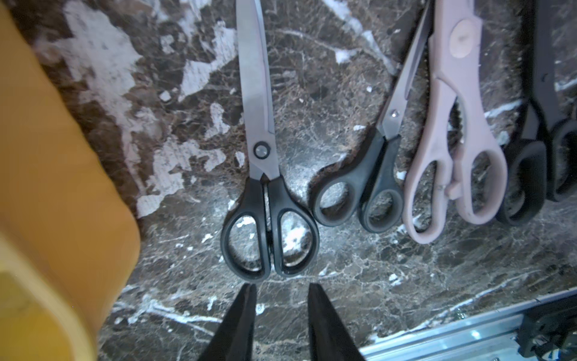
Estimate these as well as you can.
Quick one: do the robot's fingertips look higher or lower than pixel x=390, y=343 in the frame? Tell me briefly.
In the frame, the robot's fingertips appear higher than pixel x=390, y=343.
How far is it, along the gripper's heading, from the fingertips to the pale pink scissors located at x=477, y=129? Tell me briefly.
6.2 cm along the approach axis.
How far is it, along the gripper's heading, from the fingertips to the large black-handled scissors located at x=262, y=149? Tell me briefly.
4.7 cm along the approach axis.
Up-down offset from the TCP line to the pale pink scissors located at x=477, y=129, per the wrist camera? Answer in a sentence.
You need 5.8 cm up.
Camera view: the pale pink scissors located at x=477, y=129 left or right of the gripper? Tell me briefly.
Should be right.
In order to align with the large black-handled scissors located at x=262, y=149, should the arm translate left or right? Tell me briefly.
Left, I think.
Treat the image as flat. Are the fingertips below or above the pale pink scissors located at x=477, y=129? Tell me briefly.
The fingertips appear below the pale pink scissors located at x=477, y=129 in the image.
